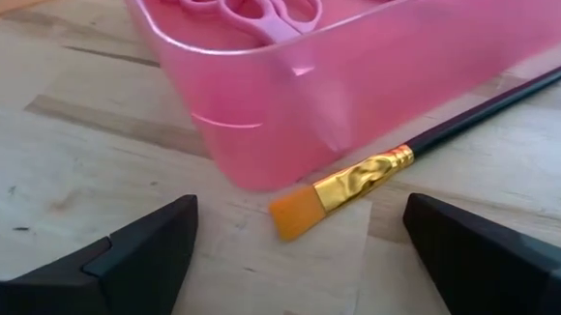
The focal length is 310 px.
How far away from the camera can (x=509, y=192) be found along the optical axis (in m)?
0.112

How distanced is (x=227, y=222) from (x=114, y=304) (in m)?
0.052

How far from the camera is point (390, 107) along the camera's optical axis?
12.1cm

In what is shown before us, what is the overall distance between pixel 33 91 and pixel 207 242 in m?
0.113

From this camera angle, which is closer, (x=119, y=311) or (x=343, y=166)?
(x=119, y=311)

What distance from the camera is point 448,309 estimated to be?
9.5cm

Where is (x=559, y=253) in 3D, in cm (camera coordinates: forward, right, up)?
(6.6, 5.9, -2.0)

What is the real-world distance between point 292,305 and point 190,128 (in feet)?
0.261

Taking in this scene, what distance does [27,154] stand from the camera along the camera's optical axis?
12.6 centimetres

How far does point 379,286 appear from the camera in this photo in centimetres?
9.8

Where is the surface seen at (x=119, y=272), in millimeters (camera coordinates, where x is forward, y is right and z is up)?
(62, -32, -23)

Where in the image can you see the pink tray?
(362, 93)

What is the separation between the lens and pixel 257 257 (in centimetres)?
10.4

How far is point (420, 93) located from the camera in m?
0.124

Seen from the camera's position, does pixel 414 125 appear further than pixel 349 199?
Yes

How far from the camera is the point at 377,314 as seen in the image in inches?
3.71

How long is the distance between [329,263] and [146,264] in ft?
0.185
